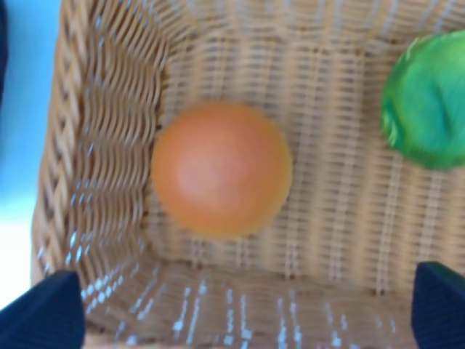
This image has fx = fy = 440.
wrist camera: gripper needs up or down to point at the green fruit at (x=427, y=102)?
up
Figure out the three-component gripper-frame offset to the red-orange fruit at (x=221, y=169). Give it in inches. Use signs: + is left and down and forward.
[+0.3, -0.3, +2.8]
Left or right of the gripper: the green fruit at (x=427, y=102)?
right
